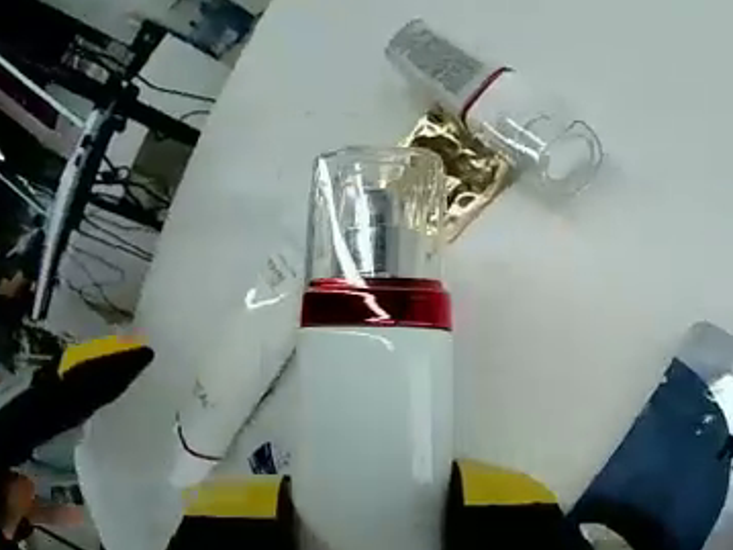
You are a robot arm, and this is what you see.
depth to point (252, 131) (cm) = 36
range to point (346, 346) (cm) = 9
point (540, 436) depth (cm) = 12
depth of point (642, 21) (cm) = 12
